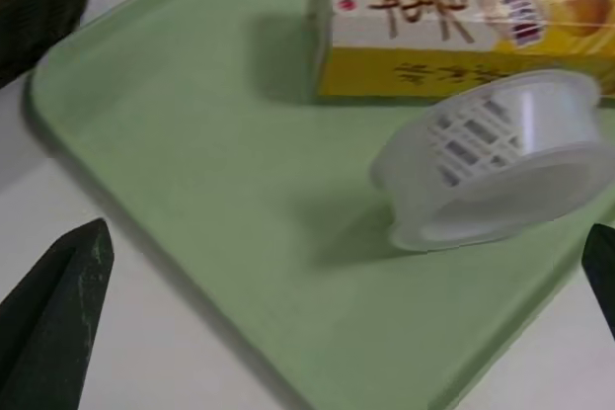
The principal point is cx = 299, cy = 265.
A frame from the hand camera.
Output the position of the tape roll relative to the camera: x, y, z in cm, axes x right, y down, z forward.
(7.6, -3.9, 24.2)

